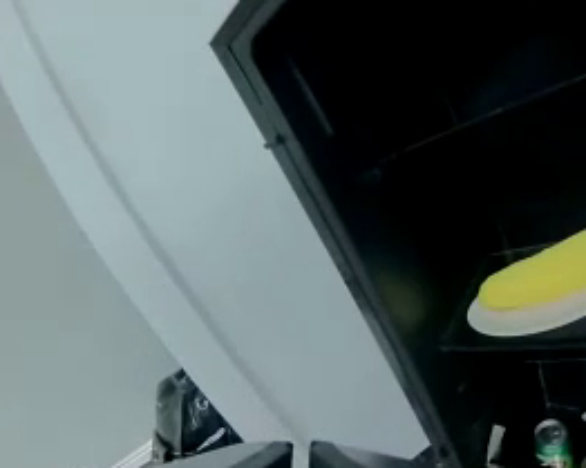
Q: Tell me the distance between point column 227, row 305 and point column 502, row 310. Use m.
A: 0.525
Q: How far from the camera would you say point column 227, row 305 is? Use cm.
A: 68.4
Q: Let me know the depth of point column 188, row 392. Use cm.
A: 72.0
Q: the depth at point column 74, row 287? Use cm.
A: 82.8
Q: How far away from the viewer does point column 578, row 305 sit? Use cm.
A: 24.2
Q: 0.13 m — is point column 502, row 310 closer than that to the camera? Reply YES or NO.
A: NO
